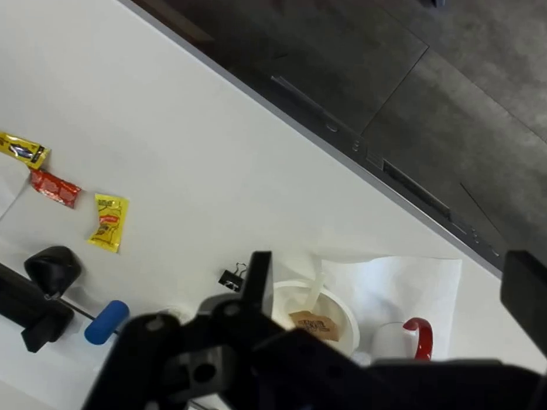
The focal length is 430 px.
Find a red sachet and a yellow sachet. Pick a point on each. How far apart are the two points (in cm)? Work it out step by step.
Red sachet: pixel (55, 188), depth: about 52.6 cm
Yellow sachet: pixel (110, 223), depth: about 54.9 cm
Difference across the image: about 7.1 cm
Depth difference = 54.9 - 52.6 = 2.3 cm
Distance = sqrt(difference across the image^2 + depth difference^2) = sqrt(7.1^2 + 2.3^2) = 7.5 cm
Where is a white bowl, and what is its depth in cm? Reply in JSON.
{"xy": [351, 320], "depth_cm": 50.7}
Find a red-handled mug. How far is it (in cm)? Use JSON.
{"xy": [423, 340], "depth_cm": 47.6}
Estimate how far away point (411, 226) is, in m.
0.516
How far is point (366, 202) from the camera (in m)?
0.511
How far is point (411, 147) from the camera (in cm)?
135.2
